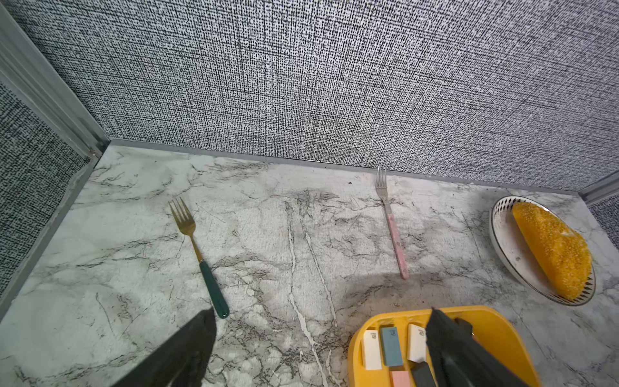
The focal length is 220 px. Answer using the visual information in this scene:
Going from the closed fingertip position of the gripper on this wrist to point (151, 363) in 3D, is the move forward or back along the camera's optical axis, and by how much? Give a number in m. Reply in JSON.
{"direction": "back", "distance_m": 0.033}

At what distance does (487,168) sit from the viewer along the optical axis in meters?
0.513

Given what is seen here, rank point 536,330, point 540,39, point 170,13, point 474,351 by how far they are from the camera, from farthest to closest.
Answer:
point 536,330
point 540,39
point 170,13
point 474,351

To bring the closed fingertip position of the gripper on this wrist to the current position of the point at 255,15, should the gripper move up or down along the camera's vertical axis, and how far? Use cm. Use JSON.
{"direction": "up", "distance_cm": 27.4}

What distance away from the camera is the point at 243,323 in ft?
0.975

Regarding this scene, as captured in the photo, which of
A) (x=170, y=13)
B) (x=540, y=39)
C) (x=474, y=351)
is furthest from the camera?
(x=540, y=39)

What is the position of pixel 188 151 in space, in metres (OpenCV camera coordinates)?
(-0.247, -0.082, 0.417)

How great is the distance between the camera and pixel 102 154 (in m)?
0.405

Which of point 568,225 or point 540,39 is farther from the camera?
point 568,225

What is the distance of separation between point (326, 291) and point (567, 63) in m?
0.499

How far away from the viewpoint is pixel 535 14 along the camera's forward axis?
28.6 centimetres

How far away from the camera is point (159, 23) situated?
0.289m

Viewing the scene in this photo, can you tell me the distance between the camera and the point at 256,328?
0.297m

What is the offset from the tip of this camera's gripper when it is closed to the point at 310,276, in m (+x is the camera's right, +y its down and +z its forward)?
(-0.009, 0.068, 0.247)

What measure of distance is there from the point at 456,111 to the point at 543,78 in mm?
127

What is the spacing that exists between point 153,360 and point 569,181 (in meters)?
0.854

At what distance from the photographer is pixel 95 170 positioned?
0.363 m

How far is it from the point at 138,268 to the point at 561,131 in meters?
0.787

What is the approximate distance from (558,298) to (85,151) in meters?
0.873

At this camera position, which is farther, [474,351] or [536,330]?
[536,330]

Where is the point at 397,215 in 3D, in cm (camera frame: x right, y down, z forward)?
(16.0, 3.4, 42.6)

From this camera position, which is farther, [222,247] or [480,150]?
[480,150]

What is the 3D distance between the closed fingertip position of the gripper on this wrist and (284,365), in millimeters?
248

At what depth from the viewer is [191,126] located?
0.408 meters

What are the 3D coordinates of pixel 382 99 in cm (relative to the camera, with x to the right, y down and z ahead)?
(11.5, -15.9, 37.9)

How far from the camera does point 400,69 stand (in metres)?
0.340

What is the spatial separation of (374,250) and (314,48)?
31.7 cm
